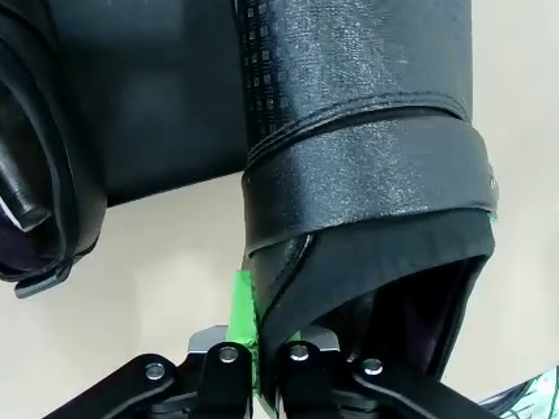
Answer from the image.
Relative to point <247, 380>, how far back does point <210, 287> sit?
=> 9.6 inches more distance.
Is the camera more than 9.5 inches away from point <479, 295>? (Y/N)
=> Y
If you measured from the camera, would point <388, 84> or point <109, 124> be closer?
=> The closer one is point <388, 84>.
